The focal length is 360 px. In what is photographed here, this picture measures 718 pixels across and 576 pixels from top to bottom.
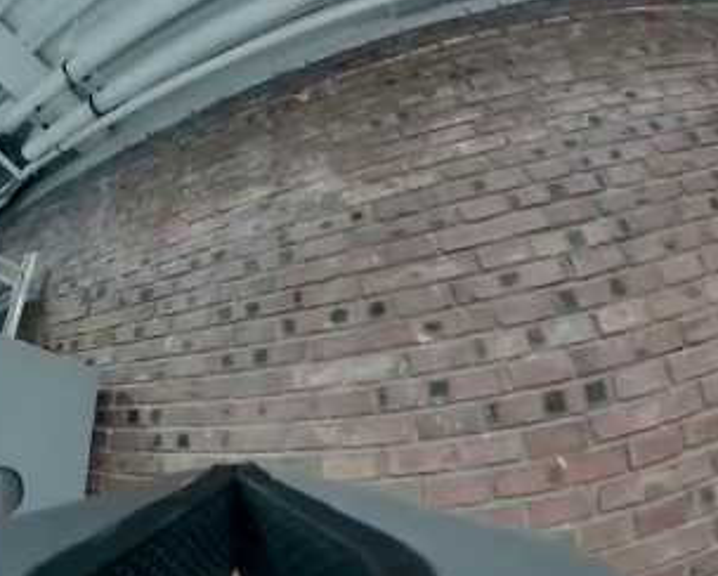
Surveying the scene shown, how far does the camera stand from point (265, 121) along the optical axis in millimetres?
1076

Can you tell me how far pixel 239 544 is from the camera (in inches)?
3.59

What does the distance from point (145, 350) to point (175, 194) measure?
0.54m

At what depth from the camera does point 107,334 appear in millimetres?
843

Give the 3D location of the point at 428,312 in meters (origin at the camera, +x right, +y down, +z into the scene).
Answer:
(0.136, 0.048, 0.721)

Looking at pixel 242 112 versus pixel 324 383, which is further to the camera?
pixel 242 112

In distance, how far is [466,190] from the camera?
81.9 cm

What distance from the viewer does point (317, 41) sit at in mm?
1163

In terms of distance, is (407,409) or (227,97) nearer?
(407,409)

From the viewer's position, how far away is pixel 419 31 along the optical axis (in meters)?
1.12

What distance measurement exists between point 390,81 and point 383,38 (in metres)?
0.27

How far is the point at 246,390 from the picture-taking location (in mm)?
712

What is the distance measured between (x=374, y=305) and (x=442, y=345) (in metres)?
0.16

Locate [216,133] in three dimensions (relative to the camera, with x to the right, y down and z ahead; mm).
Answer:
(-473, -554, 1114)

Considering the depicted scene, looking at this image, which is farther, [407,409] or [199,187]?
[199,187]

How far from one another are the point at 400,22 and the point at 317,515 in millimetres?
1488

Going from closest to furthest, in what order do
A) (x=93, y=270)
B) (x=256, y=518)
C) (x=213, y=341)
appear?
(x=256, y=518)
(x=213, y=341)
(x=93, y=270)

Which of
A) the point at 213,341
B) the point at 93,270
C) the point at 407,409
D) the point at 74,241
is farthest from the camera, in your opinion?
the point at 74,241

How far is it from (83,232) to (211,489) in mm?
1427

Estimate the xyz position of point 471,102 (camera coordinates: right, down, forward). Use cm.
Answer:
(32.0, -48.3, 92.6)

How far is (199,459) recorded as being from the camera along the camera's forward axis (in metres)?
0.66

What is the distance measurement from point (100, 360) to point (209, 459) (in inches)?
18.58

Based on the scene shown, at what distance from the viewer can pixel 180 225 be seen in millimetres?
960
